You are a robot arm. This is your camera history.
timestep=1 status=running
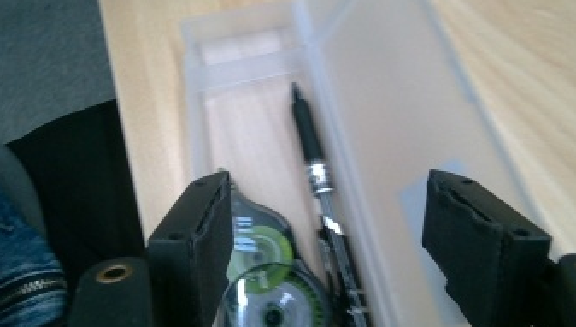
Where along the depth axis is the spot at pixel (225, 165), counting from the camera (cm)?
20.9 cm
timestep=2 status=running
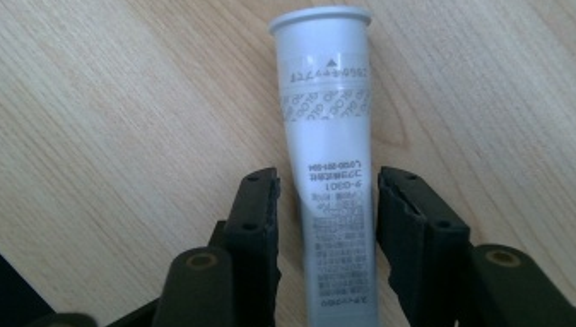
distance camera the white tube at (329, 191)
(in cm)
9.6 cm
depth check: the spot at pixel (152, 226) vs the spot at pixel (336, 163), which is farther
The spot at pixel (152, 226)
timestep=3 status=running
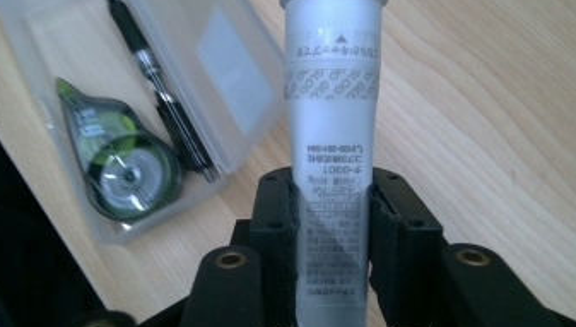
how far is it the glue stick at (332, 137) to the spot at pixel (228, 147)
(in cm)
14.0 cm
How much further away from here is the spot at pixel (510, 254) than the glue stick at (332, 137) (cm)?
11.3 cm
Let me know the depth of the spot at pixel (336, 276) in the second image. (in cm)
9.9 cm
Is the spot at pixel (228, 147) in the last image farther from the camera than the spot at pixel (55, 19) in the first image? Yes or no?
No
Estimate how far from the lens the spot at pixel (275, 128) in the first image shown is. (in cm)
21.6 cm
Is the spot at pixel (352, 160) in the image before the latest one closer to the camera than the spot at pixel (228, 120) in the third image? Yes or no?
Yes
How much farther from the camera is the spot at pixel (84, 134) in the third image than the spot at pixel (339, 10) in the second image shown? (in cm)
11.9 cm
